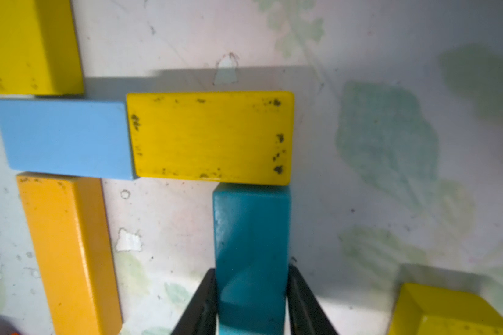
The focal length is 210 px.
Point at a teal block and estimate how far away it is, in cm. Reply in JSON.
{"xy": [251, 208], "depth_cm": 7.3}
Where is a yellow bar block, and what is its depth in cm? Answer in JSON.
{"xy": [19, 0], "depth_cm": 7.2}
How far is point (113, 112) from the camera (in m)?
0.076
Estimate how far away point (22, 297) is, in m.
0.134
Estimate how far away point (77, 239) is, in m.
0.095
